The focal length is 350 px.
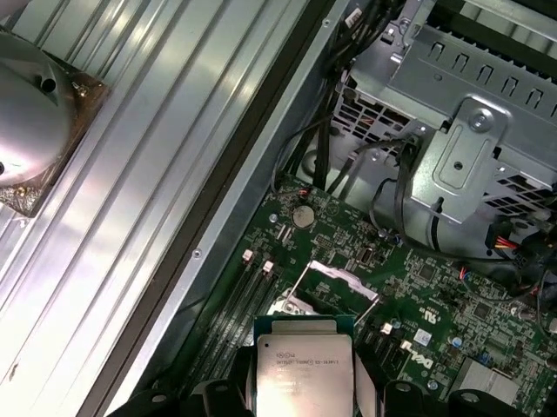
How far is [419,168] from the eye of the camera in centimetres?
23.7

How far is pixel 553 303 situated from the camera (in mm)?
303

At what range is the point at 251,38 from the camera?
0.37m

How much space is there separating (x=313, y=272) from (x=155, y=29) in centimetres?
30.6

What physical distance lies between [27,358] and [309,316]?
1.116 ft

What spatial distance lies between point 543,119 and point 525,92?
0.074 ft

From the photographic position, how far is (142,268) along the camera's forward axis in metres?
0.35

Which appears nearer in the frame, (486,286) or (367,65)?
(367,65)

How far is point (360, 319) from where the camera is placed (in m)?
0.31

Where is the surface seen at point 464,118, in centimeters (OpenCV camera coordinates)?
(13.1, -6.7, 24.0)

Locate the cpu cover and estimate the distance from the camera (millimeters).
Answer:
(338, 280), 314 millimeters

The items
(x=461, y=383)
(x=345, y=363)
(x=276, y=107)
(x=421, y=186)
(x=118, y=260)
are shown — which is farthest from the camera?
(x=118, y=260)

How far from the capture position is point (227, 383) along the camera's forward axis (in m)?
0.11

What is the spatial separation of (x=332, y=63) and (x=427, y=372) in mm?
274

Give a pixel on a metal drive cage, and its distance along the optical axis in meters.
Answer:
(470, 148), 0.238 meters

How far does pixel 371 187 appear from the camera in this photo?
0.34 m

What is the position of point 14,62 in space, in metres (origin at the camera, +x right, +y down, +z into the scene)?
(-0.230, -0.133, 0.298)

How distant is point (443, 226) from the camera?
32.7 centimetres
